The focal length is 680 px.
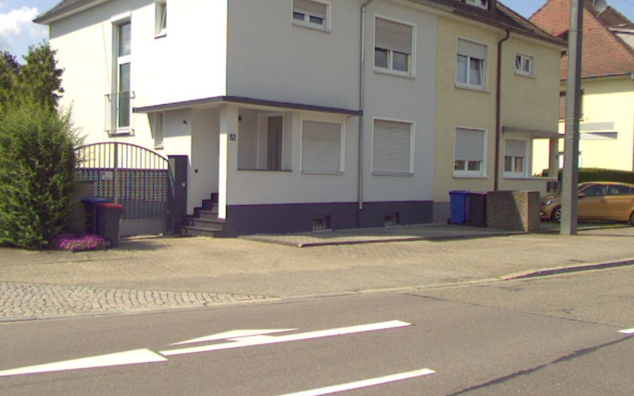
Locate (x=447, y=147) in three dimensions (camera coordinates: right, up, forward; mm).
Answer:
(4133, 1574, 22714)

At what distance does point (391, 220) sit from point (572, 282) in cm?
960

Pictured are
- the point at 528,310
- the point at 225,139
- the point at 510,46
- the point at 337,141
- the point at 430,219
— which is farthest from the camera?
the point at 510,46

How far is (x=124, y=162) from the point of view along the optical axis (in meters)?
19.1

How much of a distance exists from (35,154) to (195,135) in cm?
514

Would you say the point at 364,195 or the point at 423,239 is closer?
the point at 423,239

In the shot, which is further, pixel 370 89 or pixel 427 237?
pixel 370 89

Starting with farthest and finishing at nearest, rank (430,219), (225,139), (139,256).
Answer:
(430,219) → (225,139) → (139,256)

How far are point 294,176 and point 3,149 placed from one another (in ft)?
24.6

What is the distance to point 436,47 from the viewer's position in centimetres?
2201

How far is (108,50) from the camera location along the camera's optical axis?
19646 millimetres

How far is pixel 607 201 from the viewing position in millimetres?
24989

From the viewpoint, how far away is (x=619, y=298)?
986 centimetres

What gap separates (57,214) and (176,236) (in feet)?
12.4

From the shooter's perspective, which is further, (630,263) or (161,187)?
(161,187)

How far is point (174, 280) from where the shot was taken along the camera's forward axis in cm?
999

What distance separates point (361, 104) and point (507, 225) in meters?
5.55

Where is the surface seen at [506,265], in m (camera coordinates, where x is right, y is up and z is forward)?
(3.42, -1.18, 13.05)

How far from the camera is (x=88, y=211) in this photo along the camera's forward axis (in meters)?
13.4

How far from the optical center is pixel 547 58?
2750cm

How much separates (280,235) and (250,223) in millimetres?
939

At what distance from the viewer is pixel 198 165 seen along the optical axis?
1706cm

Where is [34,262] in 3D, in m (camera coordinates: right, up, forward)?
(-4.75, -1.06, 10.84)
